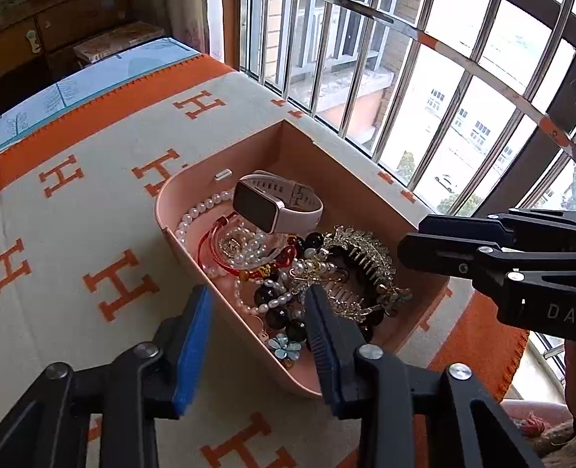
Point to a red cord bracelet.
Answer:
[214, 250]

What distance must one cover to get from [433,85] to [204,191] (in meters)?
0.519

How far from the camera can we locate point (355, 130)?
2.481ft

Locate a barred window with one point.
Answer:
[429,30]

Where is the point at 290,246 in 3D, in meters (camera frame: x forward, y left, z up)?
(0.199, -0.002, -0.008)

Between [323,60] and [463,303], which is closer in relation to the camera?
[463,303]

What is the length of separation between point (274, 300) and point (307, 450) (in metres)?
0.101

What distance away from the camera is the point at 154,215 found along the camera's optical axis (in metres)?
0.231

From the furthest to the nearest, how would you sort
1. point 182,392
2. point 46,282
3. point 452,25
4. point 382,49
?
1. point 382,49
2. point 452,25
3. point 46,282
4. point 182,392

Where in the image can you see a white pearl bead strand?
(195, 210)

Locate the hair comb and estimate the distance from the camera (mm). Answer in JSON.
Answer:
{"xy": [360, 263], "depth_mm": 206}

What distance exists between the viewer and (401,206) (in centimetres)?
26.7

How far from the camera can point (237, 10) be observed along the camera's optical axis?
75.8 cm

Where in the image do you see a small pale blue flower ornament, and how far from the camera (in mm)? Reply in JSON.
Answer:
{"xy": [284, 346], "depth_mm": 177}

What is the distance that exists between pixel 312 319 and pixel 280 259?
9.3 centimetres

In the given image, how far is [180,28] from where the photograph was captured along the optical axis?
603 millimetres

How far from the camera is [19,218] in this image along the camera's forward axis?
0.207 metres

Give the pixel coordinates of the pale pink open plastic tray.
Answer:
(172, 221)

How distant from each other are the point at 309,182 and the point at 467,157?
0.454 metres

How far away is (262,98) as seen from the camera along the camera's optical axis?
33.3 cm

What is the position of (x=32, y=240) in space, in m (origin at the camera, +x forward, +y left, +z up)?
(0.199, 0.222, -0.009)

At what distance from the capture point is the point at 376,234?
0.225 m

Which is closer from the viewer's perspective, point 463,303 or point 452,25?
point 463,303
